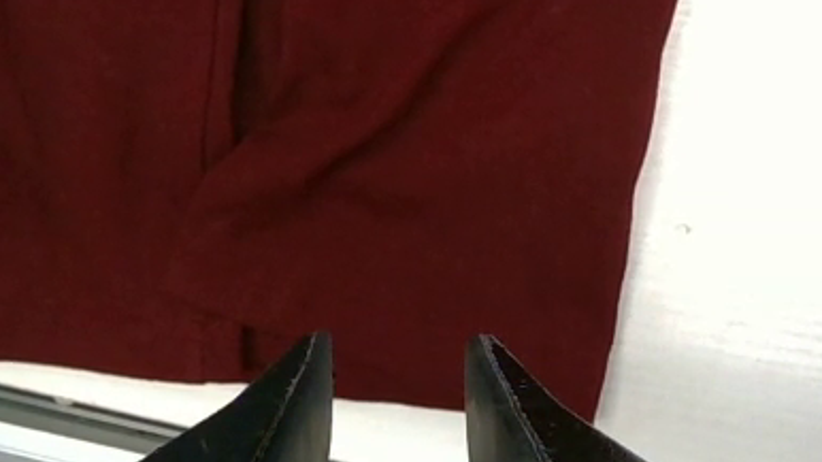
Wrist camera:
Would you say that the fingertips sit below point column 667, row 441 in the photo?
No.
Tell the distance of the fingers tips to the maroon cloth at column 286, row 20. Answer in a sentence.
From the end effector fingertips to the maroon cloth it is 12.4 centimeters.
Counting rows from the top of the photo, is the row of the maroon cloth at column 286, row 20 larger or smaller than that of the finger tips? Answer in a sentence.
The row number is smaller for the maroon cloth at column 286, row 20.
